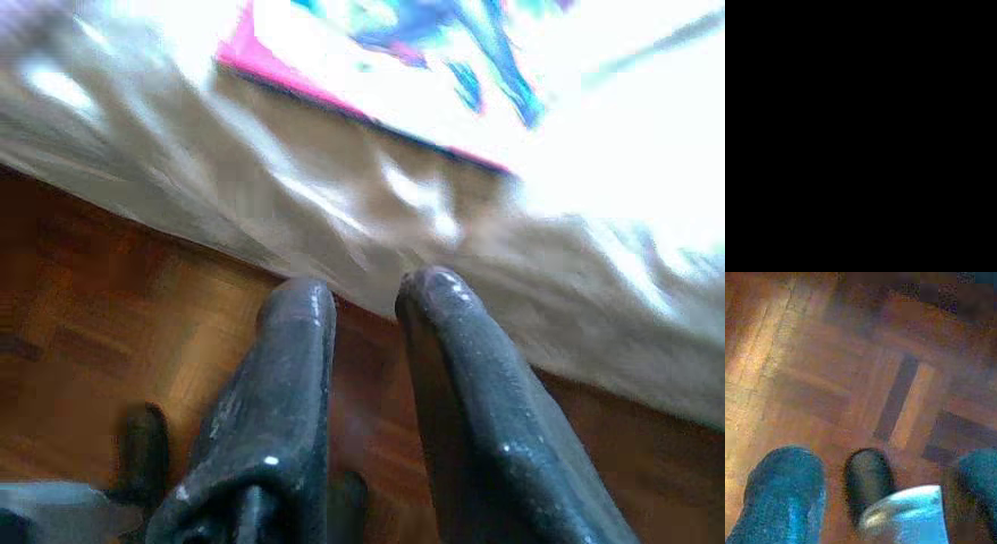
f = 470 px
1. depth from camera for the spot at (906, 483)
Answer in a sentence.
It's about 66.1 centimetres away.
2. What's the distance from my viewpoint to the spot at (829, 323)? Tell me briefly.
About 66.9 centimetres from the camera.
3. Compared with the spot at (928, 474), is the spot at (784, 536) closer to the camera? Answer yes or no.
Yes.
